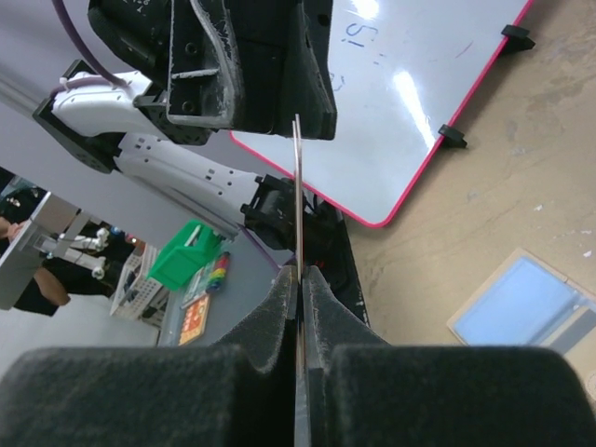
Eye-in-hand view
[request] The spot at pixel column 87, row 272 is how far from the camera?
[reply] 1652mm
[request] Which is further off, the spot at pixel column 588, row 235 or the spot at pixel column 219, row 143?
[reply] the spot at pixel column 219, row 143
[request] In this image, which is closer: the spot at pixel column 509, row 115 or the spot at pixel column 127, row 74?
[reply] the spot at pixel column 127, row 74
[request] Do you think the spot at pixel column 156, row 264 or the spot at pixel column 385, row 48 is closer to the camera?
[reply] the spot at pixel column 385, row 48
